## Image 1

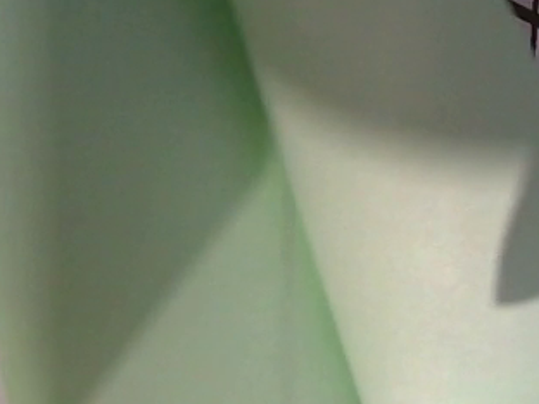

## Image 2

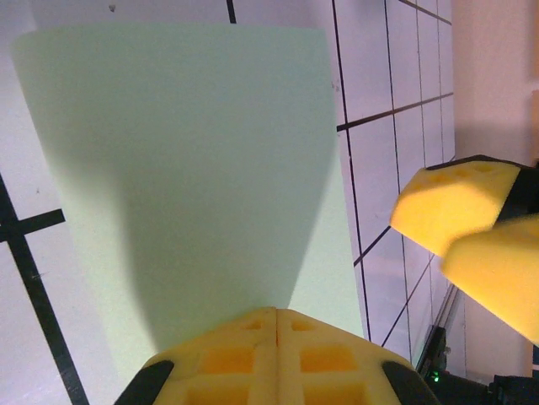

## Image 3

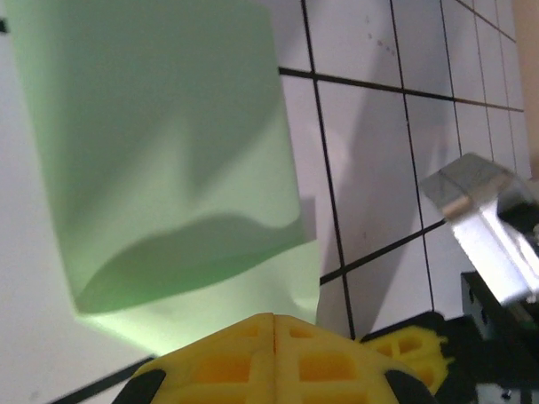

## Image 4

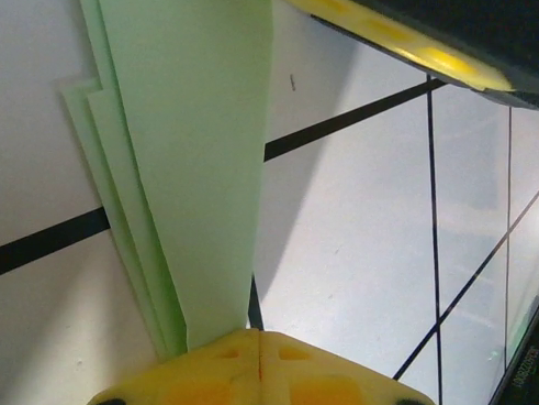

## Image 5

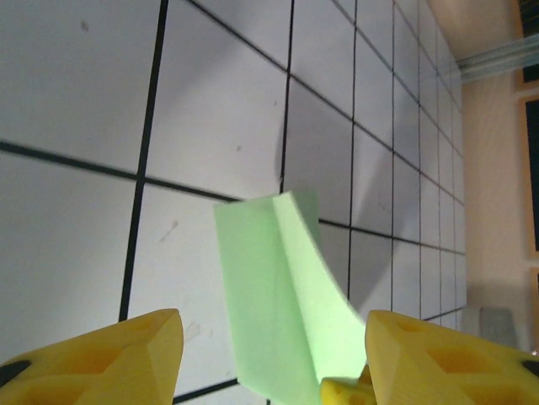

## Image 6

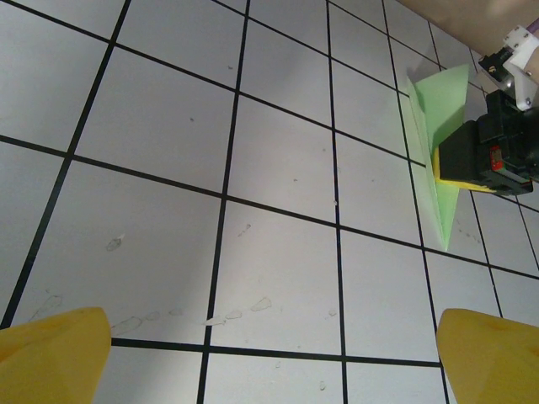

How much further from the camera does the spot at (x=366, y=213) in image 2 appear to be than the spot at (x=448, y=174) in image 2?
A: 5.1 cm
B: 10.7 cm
B
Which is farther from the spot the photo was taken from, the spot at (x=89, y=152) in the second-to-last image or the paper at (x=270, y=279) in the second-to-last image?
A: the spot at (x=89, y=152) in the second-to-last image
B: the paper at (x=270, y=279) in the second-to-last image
B
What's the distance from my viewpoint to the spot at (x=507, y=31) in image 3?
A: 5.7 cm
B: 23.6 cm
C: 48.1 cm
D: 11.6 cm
C
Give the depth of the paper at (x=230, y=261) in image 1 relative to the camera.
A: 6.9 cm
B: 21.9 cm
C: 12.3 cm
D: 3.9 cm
C
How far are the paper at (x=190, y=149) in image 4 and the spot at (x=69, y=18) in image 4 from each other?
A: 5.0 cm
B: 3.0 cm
B
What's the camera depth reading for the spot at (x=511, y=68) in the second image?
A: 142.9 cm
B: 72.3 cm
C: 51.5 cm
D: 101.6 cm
C
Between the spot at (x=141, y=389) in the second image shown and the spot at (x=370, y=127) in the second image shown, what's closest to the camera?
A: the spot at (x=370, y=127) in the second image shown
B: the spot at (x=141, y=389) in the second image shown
B
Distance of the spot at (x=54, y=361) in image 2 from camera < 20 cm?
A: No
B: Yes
B
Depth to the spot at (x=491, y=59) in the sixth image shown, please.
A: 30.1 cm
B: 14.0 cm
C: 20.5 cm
A
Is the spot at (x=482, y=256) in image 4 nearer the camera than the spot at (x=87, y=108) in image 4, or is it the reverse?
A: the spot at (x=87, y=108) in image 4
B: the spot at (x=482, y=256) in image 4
A
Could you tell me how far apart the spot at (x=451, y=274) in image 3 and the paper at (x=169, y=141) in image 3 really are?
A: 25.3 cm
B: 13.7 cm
A
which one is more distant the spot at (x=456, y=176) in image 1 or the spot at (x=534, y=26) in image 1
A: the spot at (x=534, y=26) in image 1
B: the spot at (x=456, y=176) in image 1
A
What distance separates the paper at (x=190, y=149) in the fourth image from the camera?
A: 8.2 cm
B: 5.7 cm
A
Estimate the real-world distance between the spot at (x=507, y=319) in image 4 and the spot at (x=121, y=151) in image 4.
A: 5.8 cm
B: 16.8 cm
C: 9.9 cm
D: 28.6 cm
D
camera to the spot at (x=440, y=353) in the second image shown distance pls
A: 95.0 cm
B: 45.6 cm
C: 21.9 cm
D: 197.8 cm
B
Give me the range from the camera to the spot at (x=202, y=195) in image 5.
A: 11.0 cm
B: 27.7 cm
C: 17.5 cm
C
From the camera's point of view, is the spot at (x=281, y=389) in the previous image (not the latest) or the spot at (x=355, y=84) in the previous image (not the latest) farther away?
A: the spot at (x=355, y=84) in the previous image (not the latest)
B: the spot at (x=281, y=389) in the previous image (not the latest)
A
